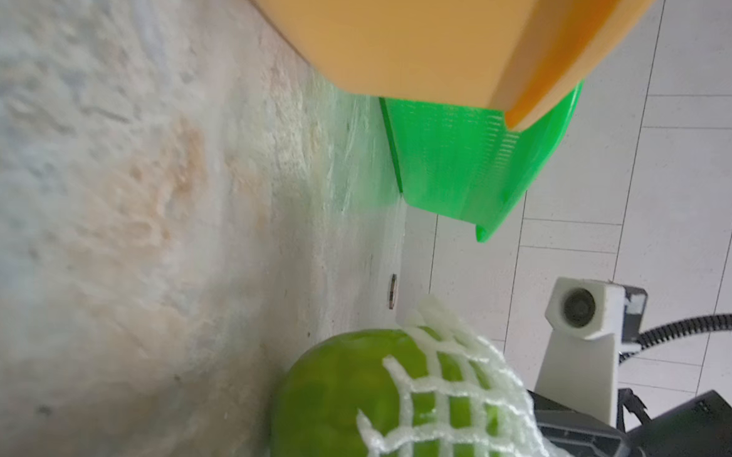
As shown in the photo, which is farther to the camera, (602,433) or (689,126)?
(689,126)

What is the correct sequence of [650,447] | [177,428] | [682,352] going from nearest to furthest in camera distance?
1. [177,428]
2. [650,447]
3. [682,352]

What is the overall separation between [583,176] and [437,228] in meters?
0.20

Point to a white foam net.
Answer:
[463,447]

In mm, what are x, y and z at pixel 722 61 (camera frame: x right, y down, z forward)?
(437, -186, 598)

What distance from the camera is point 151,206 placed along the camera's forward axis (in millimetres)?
62

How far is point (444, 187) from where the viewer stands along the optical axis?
1.226ft

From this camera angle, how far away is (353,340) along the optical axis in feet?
0.38

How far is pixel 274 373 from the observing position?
119 mm

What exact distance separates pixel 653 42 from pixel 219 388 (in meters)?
0.70

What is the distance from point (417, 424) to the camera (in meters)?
0.10

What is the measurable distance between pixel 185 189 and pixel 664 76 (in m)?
0.70

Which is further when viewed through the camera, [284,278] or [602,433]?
[602,433]

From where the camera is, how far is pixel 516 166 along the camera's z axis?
275 millimetres

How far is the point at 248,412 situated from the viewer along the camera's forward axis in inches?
4.02

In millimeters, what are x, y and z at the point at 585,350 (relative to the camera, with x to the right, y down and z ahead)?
(137, 74, 267)

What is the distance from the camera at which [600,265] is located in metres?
0.62
